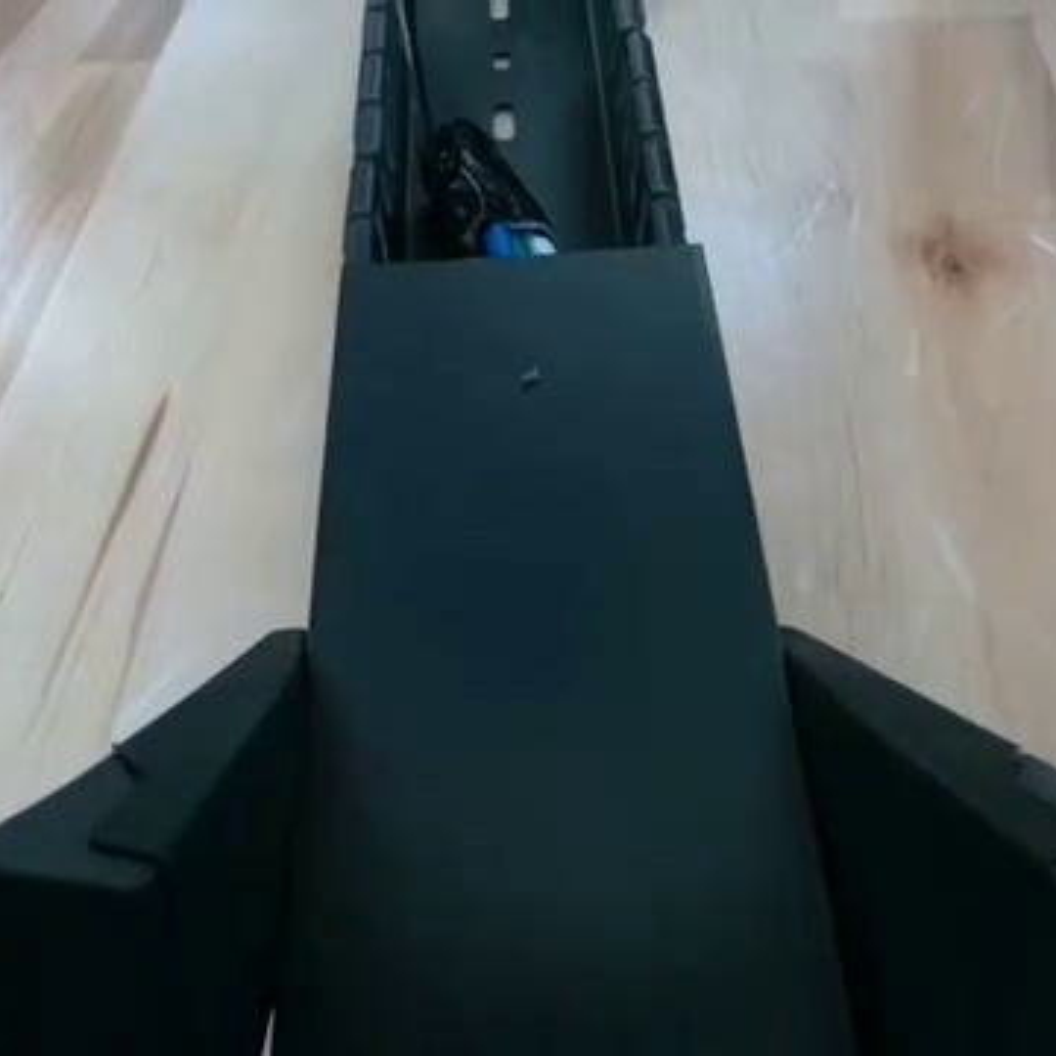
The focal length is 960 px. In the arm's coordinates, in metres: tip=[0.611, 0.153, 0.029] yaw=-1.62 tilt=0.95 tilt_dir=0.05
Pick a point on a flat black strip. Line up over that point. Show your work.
Flat black strip: at (523, 441)
Where the gripper would land: (548, 691)
Offset right in the image ≈ -0.001 m
Offset up in the image ≈ 0.028 m
Image right, in the arm's axes = (cos(yaw), sin(yaw)) = (cos(-1.62), sin(-1.62)) = (-0.049, -0.999)
Image up, in the arm's axes = (-sin(yaw), cos(yaw)) = (0.999, -0.049)
Move = offset right × image right + offset up × image up = -0.001 × (-0.049, -0.999) + 0.028 × (0.999, -0.049) = (0.028, 0.000) m
Goal = tip + move = (0.611, 0.153) + (0.028, 0.000) = (0.639, 0.153) m
Length of the move = √(0.028² + 0.000²) = 0.028 m
Lined up before moving (within 0.02 m)? 0.028 ≥ 0.02, so no
